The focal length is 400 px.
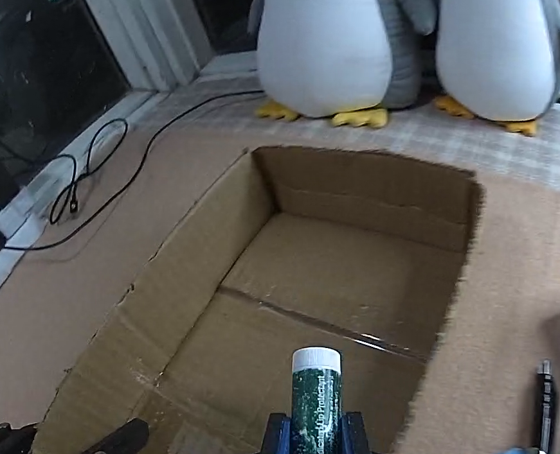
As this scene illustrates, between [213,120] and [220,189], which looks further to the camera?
[213,120]

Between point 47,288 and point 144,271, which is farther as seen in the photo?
point 47,288

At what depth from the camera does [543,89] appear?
0.941ft

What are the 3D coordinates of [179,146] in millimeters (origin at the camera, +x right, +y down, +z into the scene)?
(-121, -102, 470)

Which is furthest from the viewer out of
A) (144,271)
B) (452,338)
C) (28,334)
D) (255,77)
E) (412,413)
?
(255,77)

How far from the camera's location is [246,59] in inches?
23.29

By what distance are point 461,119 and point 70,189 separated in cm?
48.6

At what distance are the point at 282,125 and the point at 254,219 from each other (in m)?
0.171

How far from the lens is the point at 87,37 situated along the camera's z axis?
0.549m

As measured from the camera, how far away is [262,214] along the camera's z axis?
0.304 meters

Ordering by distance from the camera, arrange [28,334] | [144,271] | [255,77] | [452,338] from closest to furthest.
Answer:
1. [452,338]
2. [144,271]
3. [28,334]
4. [255,77]

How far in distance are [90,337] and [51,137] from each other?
40.2 cm

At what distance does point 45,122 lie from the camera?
531 mm

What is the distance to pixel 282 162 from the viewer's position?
11.12 inches

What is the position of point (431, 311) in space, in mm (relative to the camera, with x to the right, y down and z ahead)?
(87, 46, 212)

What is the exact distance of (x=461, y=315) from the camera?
0.212 metres

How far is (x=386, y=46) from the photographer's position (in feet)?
1.133

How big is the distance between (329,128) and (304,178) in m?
0.140

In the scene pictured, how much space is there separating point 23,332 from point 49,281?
0.203 ft

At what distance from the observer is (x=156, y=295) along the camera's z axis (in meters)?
0.235

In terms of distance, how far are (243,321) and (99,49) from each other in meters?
0.568

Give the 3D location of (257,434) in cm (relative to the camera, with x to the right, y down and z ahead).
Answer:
(-1.4, 11.0, 19.2)

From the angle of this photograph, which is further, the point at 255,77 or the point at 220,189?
the point at 255,77
